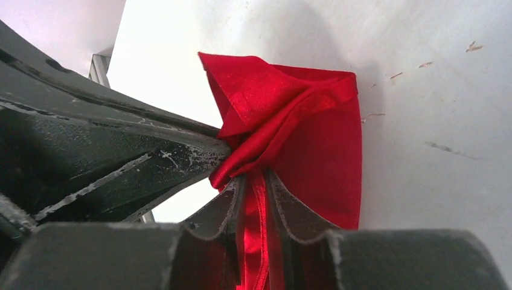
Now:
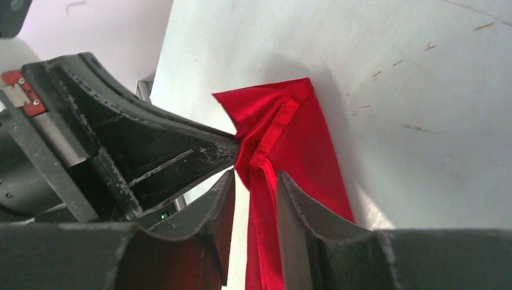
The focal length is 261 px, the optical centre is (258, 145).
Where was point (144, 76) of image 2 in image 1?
[100, 49]
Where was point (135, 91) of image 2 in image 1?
[89, 67]
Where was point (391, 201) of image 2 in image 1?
hidden
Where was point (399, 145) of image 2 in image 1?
[420, 166]
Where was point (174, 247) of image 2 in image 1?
on the gripper
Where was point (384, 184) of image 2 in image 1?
[397, 210]
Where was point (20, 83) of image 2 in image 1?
out of view
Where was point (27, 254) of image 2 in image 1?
on the gripper
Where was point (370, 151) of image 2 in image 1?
[381, 170]
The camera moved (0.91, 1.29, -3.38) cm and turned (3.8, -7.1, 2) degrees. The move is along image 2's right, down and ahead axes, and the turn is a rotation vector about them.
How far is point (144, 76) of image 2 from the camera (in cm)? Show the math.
Same point in image 1: (100, 49)
Lens distortion: small
Corrected for the turn = (100, 49) rotated by (-3.8, 7.1, -2) degrees = (141, 78)
Parallax in x = 141 - 144 = -3 px, too small to triangulate
Depth by eye ≈ 53.2 cm
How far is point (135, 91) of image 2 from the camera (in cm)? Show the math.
Same point in image 1: (89, 67)
Lens distortion: small
Corrected for the turn = (89, 67) rotated by (-3.8, 7.1, -2) degrees = (132, 95)
Parallax in y = 95 - 91 = 4 px, too small to triangulate
Depth by eye ≈ 55.5 cm
